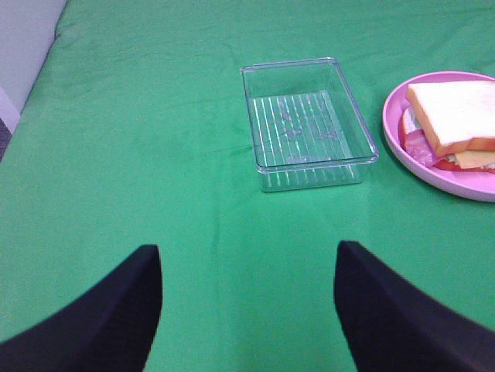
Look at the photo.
(1) Would moving the gripper 200 millimetres in its pointing direction leave it still before the plate at pixel 405,146? Answer yes or no.
Solution: Yes.
(2) Determine whether the stacked bread at pixel 452,114 is within 1000 millimetres of the end-effector fingertips. Answer yes or no.
Solution: Yes.
(3) The gripper must shift which way to line up with the plate at pixel 405,146, left or right?
Solution: right
